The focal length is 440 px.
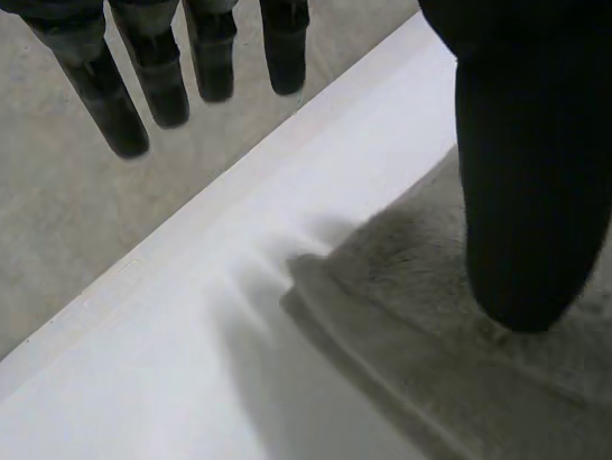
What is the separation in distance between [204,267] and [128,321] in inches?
3.20

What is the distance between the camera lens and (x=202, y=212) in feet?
1.615

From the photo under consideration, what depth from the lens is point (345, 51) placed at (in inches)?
24.84

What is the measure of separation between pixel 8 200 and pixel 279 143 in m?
0.320

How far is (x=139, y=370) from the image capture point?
30.2cm

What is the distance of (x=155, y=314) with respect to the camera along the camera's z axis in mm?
359

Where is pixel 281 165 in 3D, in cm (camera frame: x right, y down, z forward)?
(-2.6, -6.8, 47.0)

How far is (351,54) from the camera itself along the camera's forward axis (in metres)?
0.634

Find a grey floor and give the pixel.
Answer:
(17, 196)

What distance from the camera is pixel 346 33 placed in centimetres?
62.7

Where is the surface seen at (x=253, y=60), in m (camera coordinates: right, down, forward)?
(-0.068, -0.222, 0.580)

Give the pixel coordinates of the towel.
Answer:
(476, 388)

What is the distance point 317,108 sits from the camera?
55.8 cm

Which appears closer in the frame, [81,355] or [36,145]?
[81,355]

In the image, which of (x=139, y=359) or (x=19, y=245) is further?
(x=19, y=245)

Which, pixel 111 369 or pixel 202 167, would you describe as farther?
pixel 202 167

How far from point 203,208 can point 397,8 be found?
16.38 inches

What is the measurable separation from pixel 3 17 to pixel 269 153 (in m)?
0.311

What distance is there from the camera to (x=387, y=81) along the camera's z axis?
1.638ft
